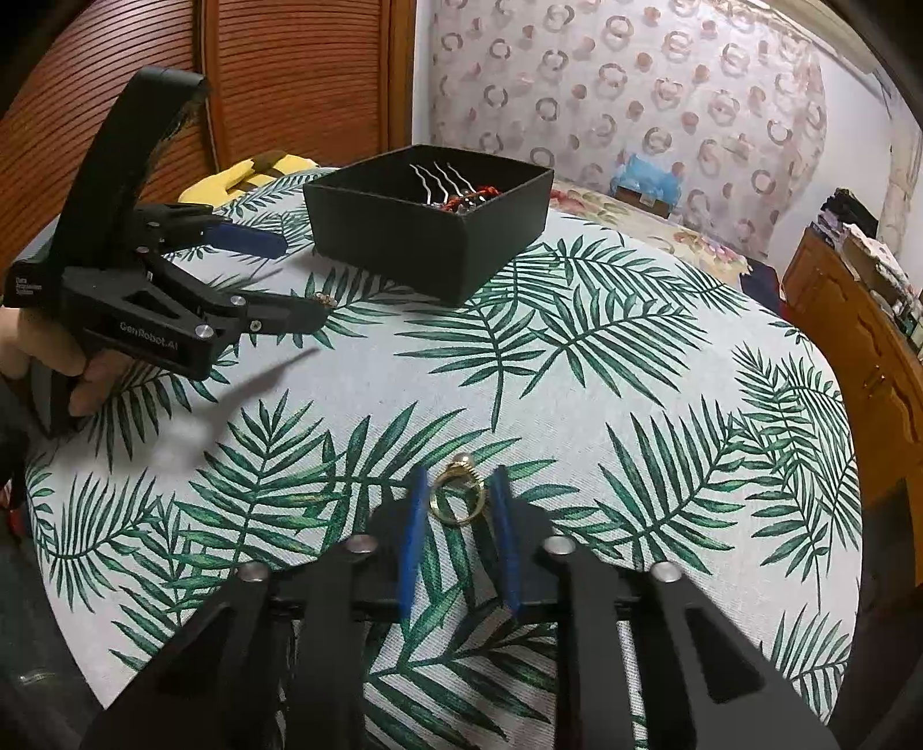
Report x, y, z in cm for the jewelry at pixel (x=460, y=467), relative to the camera, with axes x forward, y left, z up.
13.4, 0.0, -3.0
